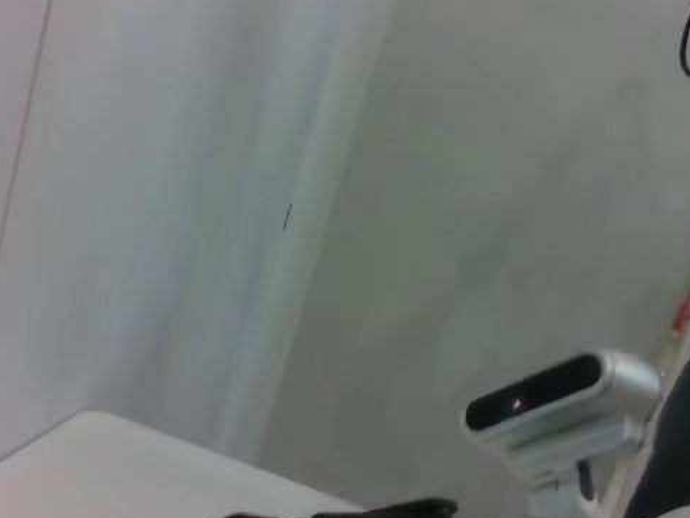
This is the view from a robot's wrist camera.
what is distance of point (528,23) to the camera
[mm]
Around 1559 mm.
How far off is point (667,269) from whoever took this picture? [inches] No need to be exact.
Around 63 in.
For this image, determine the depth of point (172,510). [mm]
Around 709 mm.
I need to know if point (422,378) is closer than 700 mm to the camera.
No.
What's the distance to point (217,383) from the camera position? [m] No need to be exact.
Around 1.27 m.
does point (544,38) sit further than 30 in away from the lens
Yes.
